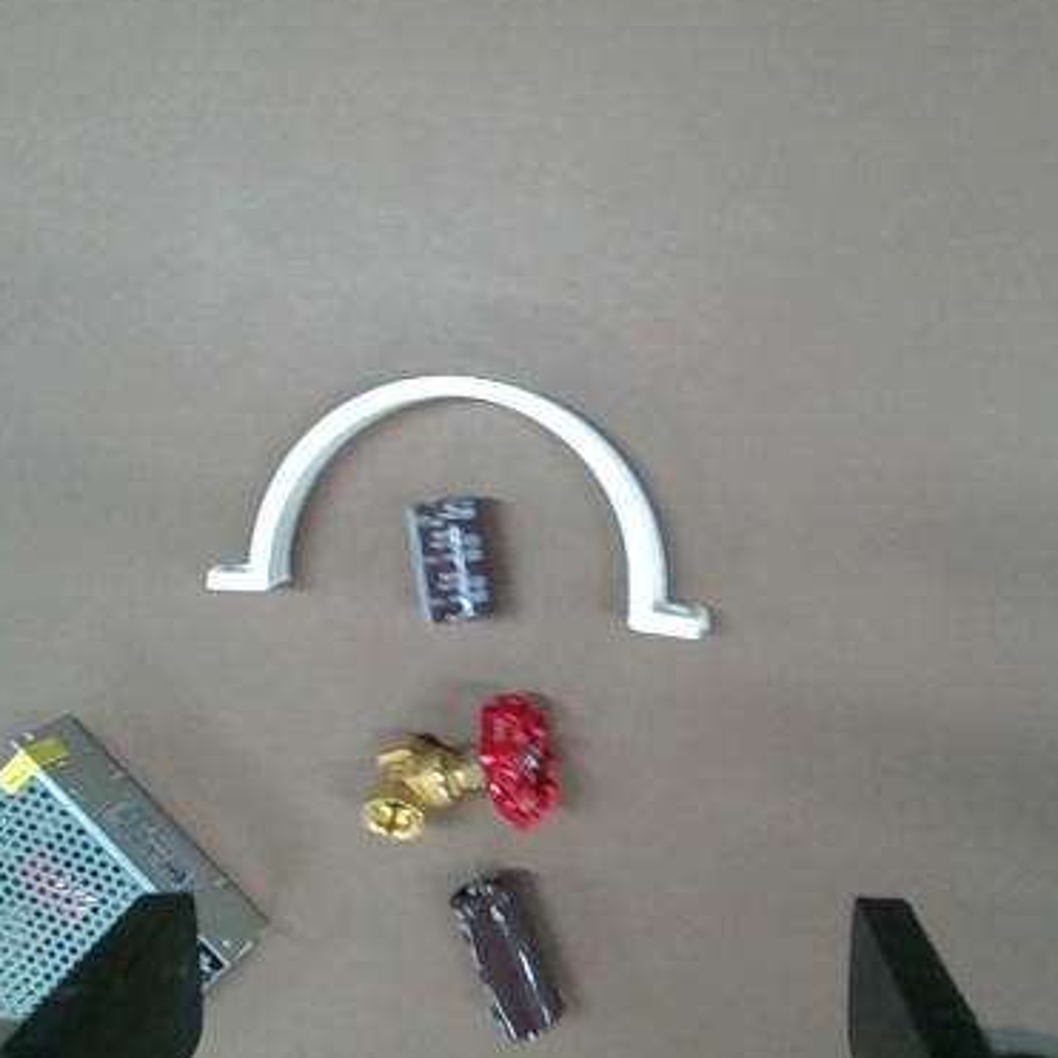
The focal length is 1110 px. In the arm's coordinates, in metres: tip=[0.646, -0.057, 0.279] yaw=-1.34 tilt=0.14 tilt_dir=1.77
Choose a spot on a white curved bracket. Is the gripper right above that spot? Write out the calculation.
White curved bracket: at (657, 614)
Spot straight below the gripper: (669, 635)
Gap right in the image ~ -0.002 m
Gap up in the image ~ 0.012 m
Image right, in the arm's axes = (cos(yaw), sin(yaw)) = (cos(-1.34), sin(-1.34)) = (0.229, -0.973)
Image up, in the arm's axes = (-sin(yaw), cos(yaw)) = (0.973, 0.229)
Move = gap right * image right + gap up * image up = -0.002 * (0.229, -0.973) + 0.012 * (0.973, 0.229) = (0.011, 0.005) m
Goal = tip + move = (0.646, -0.057) + (0.011, 0.005) = (0.657, -0.052) m
Distance to move = sqrt(0.011**2 + 0.005**2) = 0.012 m
Lined up (within 0.02 m)? 0.012 < 0.02, so yes
